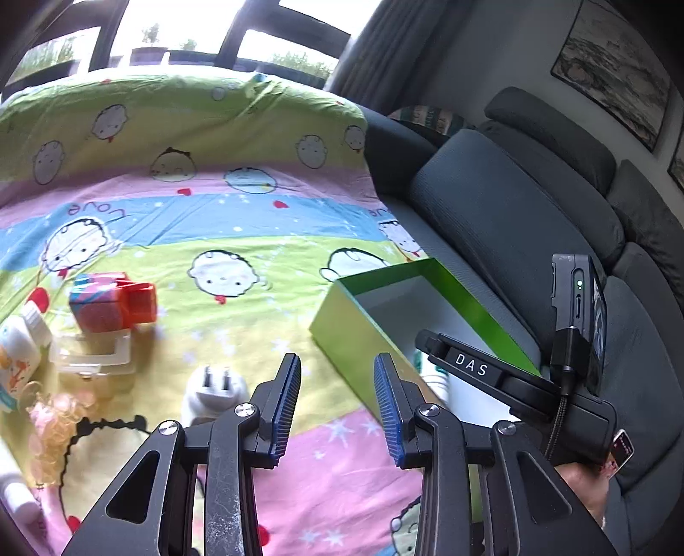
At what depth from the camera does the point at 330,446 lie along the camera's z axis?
0.19m

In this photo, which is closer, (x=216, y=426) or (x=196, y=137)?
(x=216, y=426)

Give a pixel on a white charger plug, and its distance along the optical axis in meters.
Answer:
(214, 389), 0.141 meters

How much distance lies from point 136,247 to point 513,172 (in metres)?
0.90

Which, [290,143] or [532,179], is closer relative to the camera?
[290,143]

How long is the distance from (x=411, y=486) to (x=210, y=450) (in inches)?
8.04

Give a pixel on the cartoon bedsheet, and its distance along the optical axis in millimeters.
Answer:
[240, 214], 358 millimeters

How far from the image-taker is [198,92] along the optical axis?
0.35 meters

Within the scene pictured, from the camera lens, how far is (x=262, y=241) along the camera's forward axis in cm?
33.7

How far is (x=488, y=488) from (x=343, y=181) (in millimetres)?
613

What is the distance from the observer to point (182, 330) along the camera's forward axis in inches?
8.24

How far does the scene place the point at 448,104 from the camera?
3.184 ft

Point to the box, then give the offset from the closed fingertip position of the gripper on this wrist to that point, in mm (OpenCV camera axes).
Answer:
(355, 342), offset (14, 8, 91)

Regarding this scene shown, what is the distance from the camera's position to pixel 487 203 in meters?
0.63

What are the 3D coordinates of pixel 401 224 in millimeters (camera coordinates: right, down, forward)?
(151, -167, 617)

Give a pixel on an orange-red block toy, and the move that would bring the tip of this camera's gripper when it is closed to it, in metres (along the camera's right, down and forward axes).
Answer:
(116, 306), offset (-0.173, -0.024, 0.020)

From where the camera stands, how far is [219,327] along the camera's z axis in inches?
9.04

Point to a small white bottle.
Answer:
(17,351)

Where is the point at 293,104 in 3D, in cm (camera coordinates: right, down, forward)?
(-10.0, -41.4, 46.8)

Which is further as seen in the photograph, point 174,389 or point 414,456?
point 174,389

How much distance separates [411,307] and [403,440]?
0.28m

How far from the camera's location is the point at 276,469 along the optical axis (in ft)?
0.53
